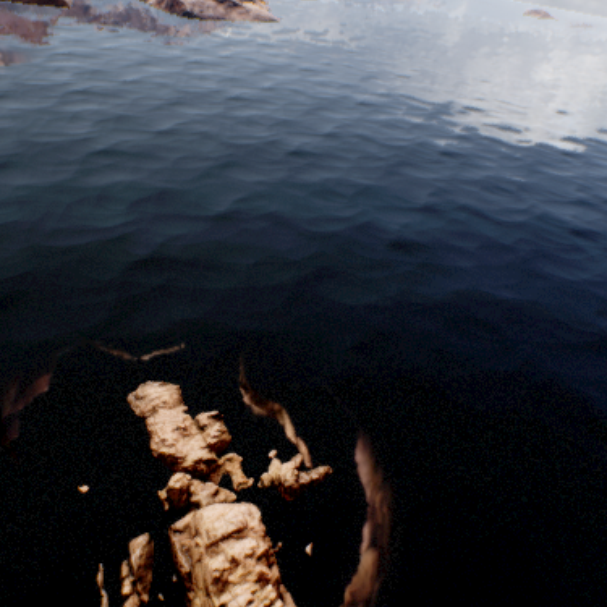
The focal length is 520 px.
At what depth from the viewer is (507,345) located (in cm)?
3376

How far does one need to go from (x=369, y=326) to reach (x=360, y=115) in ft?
164

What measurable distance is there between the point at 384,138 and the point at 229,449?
53.8 m

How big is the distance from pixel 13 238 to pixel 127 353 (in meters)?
14.0

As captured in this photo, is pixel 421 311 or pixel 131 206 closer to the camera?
pixel 421 311

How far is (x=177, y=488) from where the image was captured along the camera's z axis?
18.8m

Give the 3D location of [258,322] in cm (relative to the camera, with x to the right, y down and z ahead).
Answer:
(-280, 118, 3060)

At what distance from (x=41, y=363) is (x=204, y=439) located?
375 inches

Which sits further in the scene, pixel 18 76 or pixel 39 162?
pixel 18 76

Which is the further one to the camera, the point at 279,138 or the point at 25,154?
the point at 279,138

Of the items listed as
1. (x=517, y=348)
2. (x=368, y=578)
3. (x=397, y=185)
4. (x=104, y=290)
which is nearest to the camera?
(x=368, y=578)

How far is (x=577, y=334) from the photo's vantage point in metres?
36.6

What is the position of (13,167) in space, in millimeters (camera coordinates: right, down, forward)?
(-24362, -11405, 41875)

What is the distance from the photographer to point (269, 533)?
762 inches

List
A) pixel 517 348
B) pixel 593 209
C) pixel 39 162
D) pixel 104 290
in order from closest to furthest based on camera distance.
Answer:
pixel 104 290 < pixel 517 348 < pixel 39 162 < pixel 593 209

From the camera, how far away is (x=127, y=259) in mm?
33466

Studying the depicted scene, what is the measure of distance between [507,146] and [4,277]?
6536cm

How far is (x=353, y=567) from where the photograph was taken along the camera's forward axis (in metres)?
19.0

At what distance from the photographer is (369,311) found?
33964 mm

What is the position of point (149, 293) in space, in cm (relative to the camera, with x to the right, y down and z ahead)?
(-947, -59, 3088)

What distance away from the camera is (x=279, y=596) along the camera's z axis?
16513mm

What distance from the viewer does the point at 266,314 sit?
31460 millimetres

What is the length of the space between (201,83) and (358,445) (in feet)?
216
